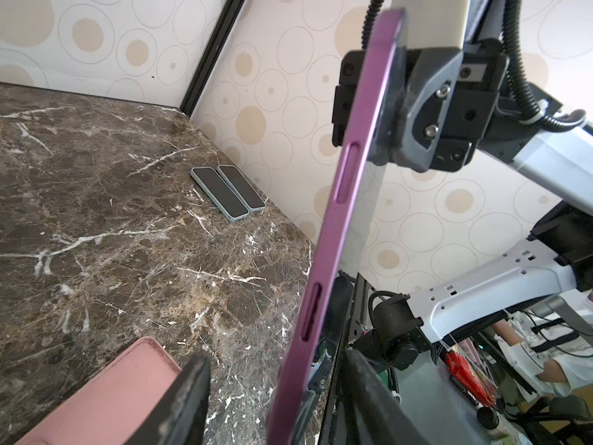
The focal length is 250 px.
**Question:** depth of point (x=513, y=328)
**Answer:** Looks like 46.1 inches.

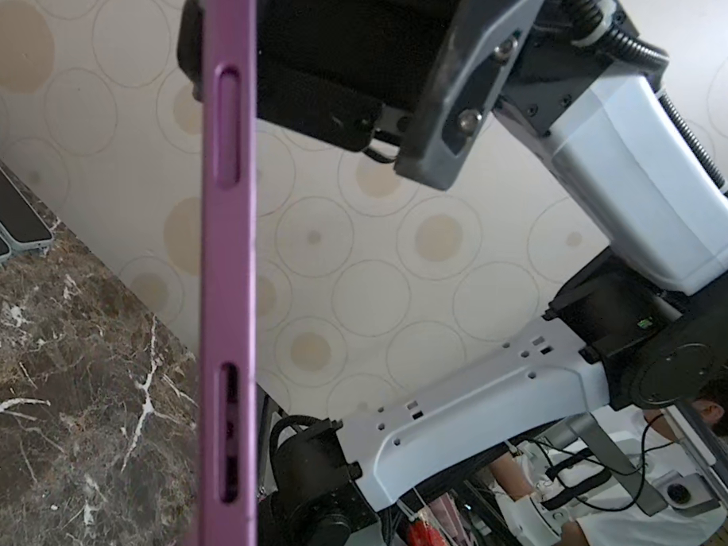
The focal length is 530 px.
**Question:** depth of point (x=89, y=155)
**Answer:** Looks like 26.2 inches.

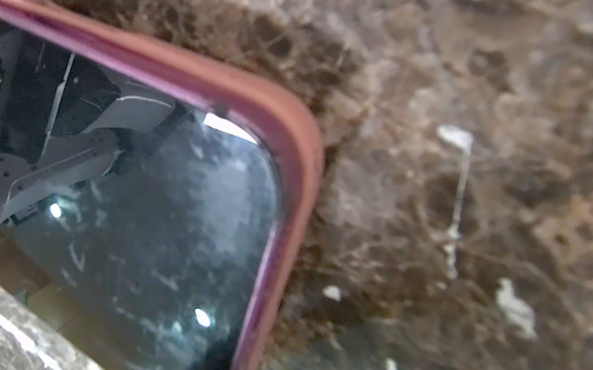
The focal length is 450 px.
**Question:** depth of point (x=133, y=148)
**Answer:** Looks like 3.1 inches.

